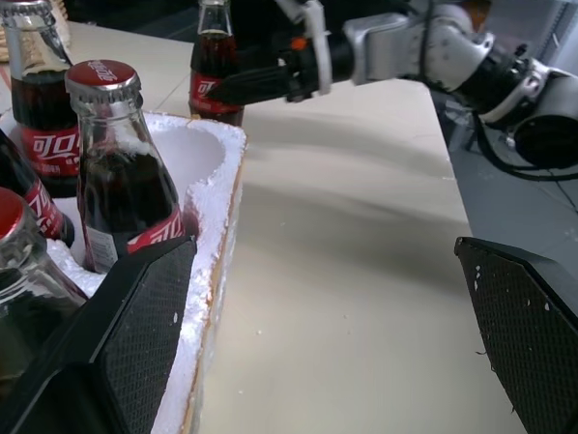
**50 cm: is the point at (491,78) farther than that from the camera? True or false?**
false

